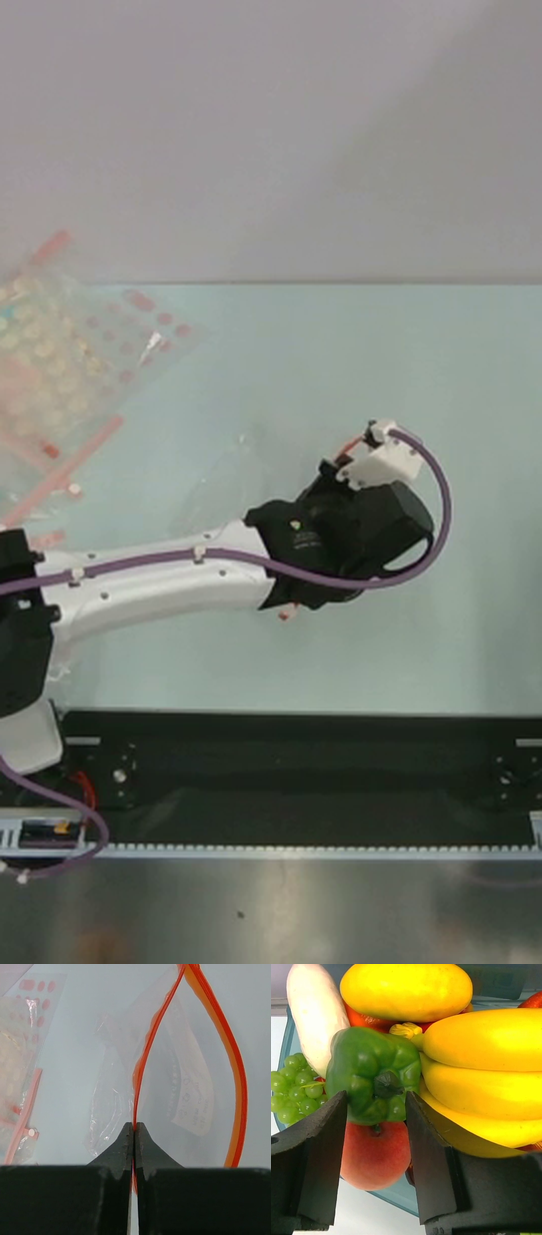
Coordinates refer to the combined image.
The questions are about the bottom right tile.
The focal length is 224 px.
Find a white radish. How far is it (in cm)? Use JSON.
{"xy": [314, 1011], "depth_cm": 23.1}
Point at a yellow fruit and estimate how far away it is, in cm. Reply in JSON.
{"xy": [407, 989], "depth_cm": 19.1}
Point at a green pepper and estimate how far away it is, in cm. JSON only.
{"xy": [370, 1077], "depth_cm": 15.6}
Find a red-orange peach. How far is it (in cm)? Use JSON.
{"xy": [376, 1156], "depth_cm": 17.9}
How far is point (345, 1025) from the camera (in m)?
0.234
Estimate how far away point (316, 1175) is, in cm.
8.4
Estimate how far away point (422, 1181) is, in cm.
10.0
